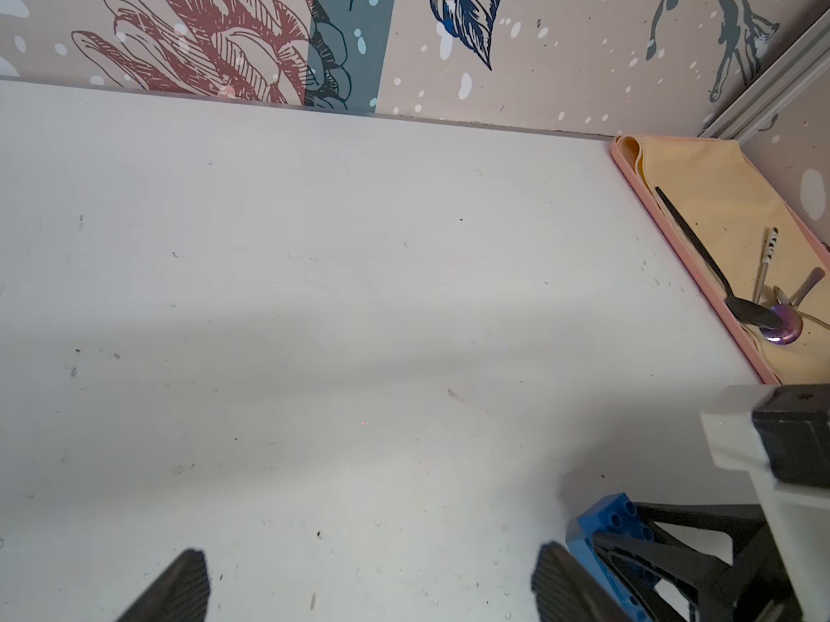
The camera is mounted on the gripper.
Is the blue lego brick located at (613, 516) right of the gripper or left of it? Right.
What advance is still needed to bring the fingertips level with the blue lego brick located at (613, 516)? The blue lego brick located at (613, 516): 12.0 centimeters.
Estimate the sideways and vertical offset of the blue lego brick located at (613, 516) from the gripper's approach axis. Move the gripper 15.3 centimeters right and 12.8 centimeters down.
